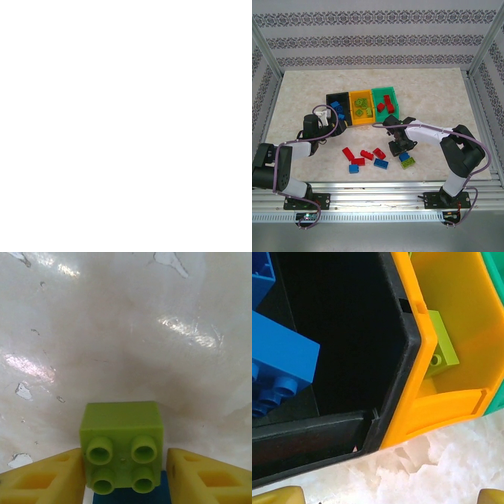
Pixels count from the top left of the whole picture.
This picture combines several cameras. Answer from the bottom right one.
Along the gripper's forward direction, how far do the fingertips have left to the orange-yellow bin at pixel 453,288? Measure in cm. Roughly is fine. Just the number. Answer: 18
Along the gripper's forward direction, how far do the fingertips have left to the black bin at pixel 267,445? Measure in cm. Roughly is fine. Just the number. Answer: 2
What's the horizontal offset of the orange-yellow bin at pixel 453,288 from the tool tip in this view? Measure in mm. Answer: right: 50
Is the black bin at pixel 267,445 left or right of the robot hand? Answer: left
